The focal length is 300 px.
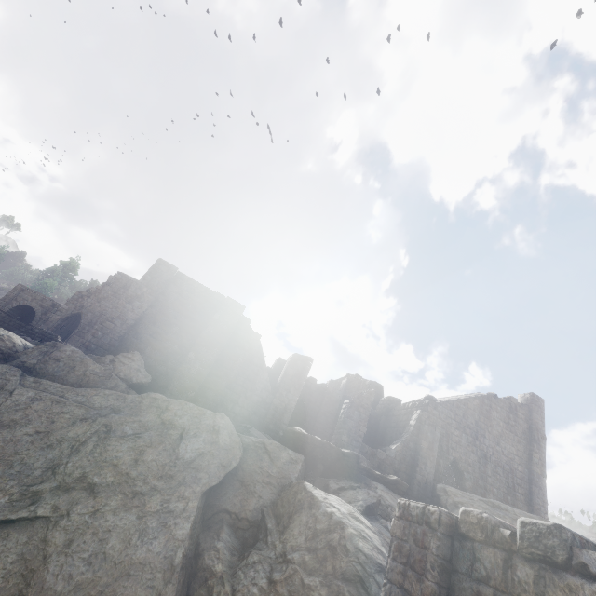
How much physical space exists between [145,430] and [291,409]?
845cm

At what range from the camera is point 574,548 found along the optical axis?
353 cm

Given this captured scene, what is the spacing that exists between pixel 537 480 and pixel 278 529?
869 inches

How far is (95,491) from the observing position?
8.69 meters

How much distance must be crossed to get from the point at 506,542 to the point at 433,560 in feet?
4.03

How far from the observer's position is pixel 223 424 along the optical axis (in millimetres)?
11539

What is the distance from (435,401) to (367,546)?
50.7ft

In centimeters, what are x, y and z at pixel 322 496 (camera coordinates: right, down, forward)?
(79, 637, 955)

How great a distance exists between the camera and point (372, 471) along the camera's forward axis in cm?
1491

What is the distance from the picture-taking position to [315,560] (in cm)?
784

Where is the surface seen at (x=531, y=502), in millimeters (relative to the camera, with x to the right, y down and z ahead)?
(15986, 14008, 20422)

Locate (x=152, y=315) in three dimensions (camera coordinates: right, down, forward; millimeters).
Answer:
(-8238, 974, 16844)

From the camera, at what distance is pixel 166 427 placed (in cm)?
1082

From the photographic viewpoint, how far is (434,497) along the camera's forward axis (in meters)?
16.9

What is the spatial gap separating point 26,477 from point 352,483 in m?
11.3

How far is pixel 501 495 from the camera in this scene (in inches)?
789

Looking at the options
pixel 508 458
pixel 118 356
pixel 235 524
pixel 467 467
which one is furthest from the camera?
pixel 508 458

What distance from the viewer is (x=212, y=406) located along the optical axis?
16.0m

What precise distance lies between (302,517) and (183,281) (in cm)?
1392

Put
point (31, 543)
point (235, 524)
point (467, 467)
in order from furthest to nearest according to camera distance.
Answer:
1. point (467, 467)
2. point (235, 524)
3. point (31, 543)

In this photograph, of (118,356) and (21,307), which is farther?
(21,307)

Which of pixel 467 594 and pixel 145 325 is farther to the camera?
pixel 145 325

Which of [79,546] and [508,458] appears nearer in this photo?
[79,546]
